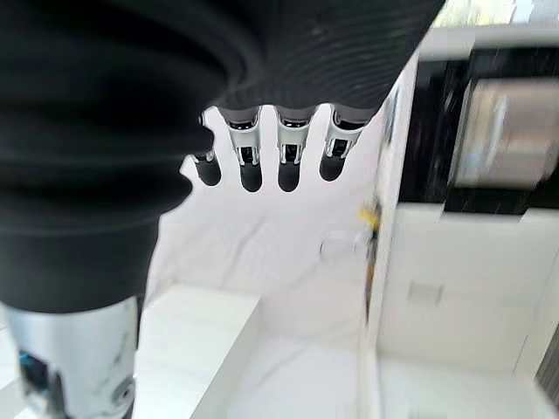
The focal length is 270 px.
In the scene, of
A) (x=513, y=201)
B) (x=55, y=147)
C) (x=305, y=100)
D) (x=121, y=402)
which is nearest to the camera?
(x=55, y=147)

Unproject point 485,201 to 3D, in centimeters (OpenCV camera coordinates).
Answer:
(70.5, -7.6, 88.4)

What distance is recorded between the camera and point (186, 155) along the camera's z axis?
0.073 meters

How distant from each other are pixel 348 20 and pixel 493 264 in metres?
1.389

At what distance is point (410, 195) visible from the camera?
110.7cm

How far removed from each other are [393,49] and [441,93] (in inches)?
45.24

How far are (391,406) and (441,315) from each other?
1.461ft

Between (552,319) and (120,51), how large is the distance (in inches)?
64.56

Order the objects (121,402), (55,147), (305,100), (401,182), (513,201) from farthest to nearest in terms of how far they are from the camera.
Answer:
(401,182)
(513,201)
(305,100)
(121,402)
(55,147)

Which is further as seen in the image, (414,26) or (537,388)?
(537,388)

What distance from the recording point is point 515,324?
45.11 inches

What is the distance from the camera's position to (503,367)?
1213 mm

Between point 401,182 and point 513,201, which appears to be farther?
point 401,182

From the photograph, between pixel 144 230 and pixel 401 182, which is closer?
pixel 144 230

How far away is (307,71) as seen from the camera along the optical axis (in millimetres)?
80

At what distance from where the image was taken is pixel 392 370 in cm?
131.6

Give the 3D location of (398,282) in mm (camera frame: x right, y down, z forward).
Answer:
(598, 263, 1244)

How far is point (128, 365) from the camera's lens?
77 mm

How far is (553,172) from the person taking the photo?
0.803 m

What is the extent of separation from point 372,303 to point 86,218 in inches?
54.60

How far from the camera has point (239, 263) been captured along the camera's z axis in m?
2.077

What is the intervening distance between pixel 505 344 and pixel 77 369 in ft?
5.340

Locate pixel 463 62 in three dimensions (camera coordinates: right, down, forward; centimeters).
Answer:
(66.9, -55.3, 92.7)
